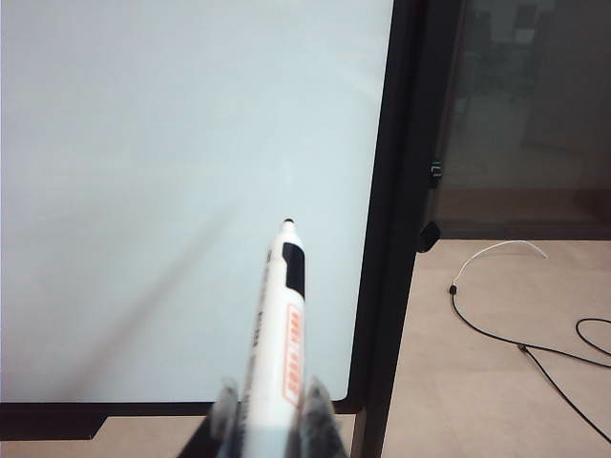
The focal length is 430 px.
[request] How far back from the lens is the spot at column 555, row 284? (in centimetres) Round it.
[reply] 200 cm.
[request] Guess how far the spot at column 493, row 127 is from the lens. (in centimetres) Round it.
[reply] I'd say 213 cm.
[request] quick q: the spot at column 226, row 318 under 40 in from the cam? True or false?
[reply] true
